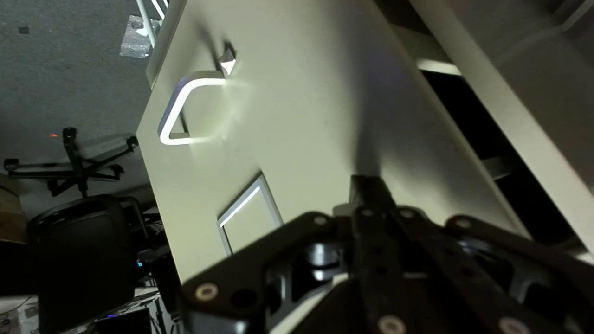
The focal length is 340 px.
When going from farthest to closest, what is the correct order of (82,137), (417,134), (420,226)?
(82,137), (417,134), (420,226)

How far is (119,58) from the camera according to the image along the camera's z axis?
69.28 inches

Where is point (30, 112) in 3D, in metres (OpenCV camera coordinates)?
(-1.456, -0.294, 1.843)

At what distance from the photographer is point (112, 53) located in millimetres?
1712

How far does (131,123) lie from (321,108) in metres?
2.354

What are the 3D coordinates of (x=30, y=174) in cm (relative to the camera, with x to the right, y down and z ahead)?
(-173.6, 5.1, 220.0)

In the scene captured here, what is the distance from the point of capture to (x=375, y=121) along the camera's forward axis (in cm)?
17.8

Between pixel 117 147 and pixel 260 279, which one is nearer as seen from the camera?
pixel 260 279

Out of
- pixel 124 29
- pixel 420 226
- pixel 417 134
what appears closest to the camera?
pixel 420 226

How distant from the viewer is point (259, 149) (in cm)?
26.2

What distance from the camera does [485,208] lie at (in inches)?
5.75

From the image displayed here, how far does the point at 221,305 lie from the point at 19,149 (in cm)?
259.4

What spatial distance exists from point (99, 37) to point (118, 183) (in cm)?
141.1

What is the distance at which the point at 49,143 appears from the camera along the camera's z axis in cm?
212.0

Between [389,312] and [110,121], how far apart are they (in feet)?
8.024

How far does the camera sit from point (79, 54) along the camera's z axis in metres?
1.643

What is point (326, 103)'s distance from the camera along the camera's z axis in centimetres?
20.1

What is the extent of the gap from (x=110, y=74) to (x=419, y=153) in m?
2.047

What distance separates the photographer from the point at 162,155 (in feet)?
1.413

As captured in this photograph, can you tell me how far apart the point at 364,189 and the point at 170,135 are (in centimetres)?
25.9

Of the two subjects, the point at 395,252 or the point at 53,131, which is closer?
the point at 395,252

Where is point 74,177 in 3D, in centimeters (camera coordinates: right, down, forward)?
(-154.8, 7.7, 234.6)
